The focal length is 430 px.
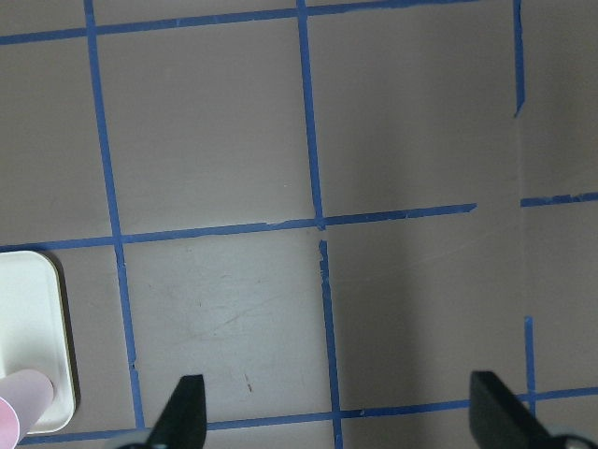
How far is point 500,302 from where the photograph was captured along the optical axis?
0.52 meters

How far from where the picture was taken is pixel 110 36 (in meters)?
0.49

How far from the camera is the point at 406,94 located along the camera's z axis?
1.640 ft

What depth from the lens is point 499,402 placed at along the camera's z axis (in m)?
0.12

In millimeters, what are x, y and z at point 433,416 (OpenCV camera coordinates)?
(162, 235, 535)

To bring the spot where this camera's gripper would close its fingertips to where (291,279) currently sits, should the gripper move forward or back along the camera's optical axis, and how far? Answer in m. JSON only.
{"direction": "forward", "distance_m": 0.358}

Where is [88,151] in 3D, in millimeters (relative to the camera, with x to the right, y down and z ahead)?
(-248, -88, 504)

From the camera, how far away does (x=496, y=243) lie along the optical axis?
516mm

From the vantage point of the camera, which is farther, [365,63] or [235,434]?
[235,434]

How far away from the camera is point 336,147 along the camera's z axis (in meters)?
0.51

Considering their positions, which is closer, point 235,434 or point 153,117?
point 153,117

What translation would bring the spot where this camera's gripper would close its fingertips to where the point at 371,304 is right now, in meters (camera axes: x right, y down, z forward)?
(0.071, 0.037, 0.361)

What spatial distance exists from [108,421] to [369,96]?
50.3 cm

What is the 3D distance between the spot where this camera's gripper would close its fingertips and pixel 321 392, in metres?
0.40

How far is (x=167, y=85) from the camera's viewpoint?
19.59 inches

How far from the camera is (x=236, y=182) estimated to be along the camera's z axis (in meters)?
0.51

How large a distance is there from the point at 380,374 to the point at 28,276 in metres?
0.44

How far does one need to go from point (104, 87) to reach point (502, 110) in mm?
460

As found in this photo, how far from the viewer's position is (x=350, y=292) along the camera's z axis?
0.52 m

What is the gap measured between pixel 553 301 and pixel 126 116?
0.55 metres

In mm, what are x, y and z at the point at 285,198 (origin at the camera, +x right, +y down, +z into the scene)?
(-19, -32, 510)

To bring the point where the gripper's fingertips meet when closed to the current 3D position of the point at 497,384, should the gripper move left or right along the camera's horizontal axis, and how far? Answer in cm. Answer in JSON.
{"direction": "right", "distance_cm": 4.7}

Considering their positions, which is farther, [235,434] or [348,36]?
[235,434]

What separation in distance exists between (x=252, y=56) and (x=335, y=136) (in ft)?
0.43

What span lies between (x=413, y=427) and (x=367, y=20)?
48.8 cm
